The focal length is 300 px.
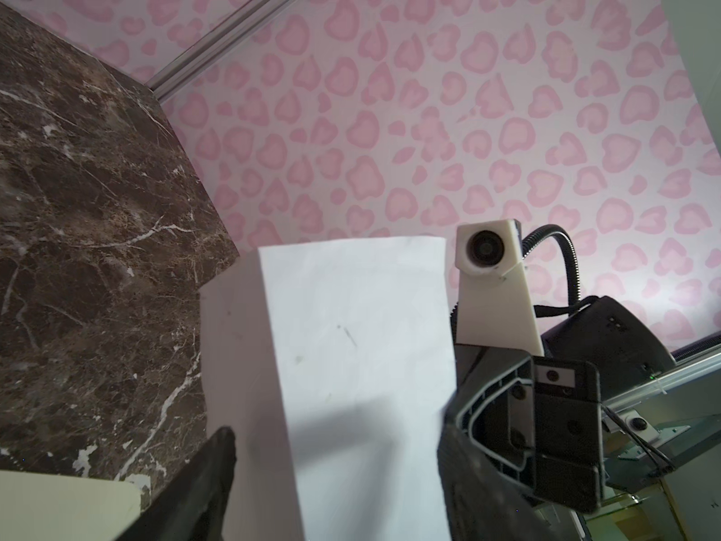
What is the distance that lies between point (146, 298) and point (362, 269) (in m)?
0.356

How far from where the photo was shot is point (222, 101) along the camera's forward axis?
2.109 feet

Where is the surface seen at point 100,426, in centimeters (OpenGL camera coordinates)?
(-22.1, -12.4, -23.9)

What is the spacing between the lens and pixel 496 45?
0.627 m

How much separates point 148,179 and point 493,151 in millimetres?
652

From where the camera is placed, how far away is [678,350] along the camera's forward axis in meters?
0.703

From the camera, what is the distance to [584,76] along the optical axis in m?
0.638

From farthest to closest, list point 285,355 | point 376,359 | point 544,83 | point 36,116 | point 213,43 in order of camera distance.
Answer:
1. point 544,83
2. point 213,43
3. point 36,116
4. point 376,359
5. point 285,355

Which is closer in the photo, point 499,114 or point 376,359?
point 376,359

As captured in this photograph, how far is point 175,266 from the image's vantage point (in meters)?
0.417

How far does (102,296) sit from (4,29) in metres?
0.325

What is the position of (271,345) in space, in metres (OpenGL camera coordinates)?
(-0.025, -0.019, -0.081)

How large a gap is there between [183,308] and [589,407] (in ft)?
1.403

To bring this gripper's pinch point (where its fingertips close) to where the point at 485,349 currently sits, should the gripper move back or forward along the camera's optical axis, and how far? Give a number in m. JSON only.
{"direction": "forward", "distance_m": 0.091}

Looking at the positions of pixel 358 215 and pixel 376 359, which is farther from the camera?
pixel 358 215

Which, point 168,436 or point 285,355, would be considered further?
point 168,436

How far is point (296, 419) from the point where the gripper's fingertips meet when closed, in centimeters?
1.9

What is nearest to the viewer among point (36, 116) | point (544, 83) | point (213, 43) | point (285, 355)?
point (285, 355)

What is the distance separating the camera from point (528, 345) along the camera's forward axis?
0.192 meters

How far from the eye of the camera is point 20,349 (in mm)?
209

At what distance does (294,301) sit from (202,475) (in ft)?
0.147

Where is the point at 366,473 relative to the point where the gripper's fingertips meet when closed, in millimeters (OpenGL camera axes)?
(10, -9, -3)

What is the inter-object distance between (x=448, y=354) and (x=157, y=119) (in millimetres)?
677

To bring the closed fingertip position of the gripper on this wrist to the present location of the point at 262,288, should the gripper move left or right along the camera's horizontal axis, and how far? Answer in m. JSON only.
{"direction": "left", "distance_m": 0.018}

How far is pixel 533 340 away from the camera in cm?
19.1

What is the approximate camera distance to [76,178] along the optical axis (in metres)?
0.323

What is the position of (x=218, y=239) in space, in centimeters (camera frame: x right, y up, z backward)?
(-28.1, 5.7, -57.3)
